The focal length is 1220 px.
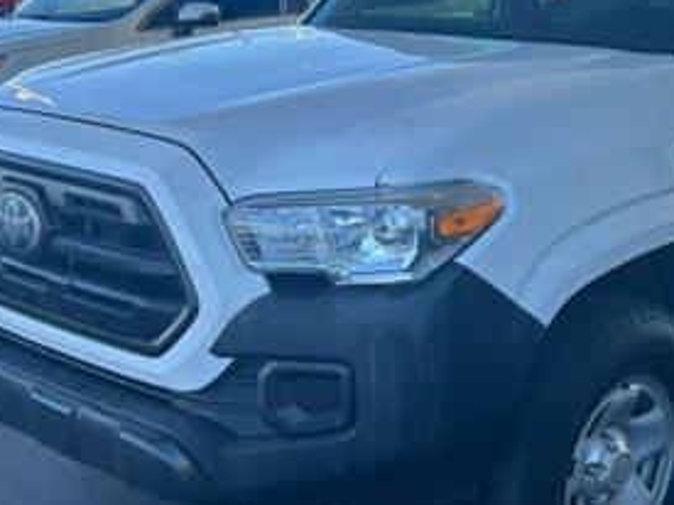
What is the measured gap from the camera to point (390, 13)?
434 centimetres

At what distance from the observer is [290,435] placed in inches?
102

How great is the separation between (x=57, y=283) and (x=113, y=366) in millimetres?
295

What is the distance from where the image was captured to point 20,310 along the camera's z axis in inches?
127

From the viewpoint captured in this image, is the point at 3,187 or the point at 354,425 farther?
the point at 3,187

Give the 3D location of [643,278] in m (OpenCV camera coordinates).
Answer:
(0.82, 0.07, 3.22)

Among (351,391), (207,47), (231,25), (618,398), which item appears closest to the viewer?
(351,391)

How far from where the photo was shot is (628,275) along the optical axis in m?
3.15

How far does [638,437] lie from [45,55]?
542 centimetres

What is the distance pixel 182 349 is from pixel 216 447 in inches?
9.5

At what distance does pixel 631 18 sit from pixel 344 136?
138 cm

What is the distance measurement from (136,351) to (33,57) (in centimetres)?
522

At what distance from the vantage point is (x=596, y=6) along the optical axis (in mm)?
3873

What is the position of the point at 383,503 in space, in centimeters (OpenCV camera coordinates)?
(10, 55, 269)

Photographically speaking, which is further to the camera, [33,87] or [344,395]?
[33,87]

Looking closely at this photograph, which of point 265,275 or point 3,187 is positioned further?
point 3,187

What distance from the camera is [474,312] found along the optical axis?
8.54ft

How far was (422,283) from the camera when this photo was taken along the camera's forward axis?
8.50ft

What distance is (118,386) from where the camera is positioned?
2.93 metres

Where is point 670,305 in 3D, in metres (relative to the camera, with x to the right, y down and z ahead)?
(0.95, 0.15, 3.39)

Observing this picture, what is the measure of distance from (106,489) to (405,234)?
81.3 inches

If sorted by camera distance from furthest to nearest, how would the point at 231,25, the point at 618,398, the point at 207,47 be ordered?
the point at 231,25 > the point at 207,47 > the point at 618,398

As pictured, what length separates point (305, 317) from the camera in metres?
2.59
